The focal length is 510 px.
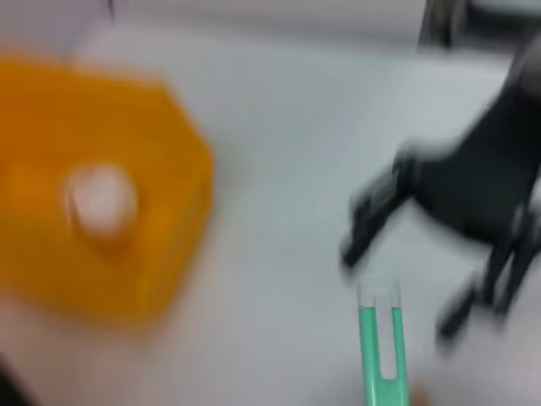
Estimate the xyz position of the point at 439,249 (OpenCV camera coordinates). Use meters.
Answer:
(0.146, 0.037, 0.435)

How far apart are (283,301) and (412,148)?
0.706ft

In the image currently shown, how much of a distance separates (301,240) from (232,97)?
0.212m

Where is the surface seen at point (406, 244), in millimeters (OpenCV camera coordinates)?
(120, 34, 439)

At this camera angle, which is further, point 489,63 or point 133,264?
point 489,63

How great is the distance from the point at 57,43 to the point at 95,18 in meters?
0.083

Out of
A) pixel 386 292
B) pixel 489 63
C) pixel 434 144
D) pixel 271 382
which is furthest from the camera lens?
pixel 489 63

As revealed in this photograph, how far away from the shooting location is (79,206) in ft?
1.354

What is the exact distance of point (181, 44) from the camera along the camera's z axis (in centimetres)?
64.8

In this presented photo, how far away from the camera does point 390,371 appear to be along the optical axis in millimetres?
366

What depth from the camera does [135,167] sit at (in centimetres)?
43.6

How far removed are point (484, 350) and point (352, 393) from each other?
10.2 centimetres

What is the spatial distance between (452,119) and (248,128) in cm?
21.4

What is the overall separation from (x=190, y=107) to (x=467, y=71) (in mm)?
317

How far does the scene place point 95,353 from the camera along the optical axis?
0.388m

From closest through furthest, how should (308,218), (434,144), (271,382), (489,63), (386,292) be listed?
(271,382) → (386,292) → (308,218) → (434,144) → (489,63)

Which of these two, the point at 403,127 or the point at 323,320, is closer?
the point at 323,320

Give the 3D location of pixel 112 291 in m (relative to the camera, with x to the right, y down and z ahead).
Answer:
(-0.097, 0.055, 0.330)

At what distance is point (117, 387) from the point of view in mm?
370

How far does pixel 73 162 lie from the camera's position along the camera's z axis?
45.9 cm

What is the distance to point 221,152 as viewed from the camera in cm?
52.3

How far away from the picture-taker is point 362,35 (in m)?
0.633

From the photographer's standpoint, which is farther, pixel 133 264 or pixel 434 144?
pixel 434 144
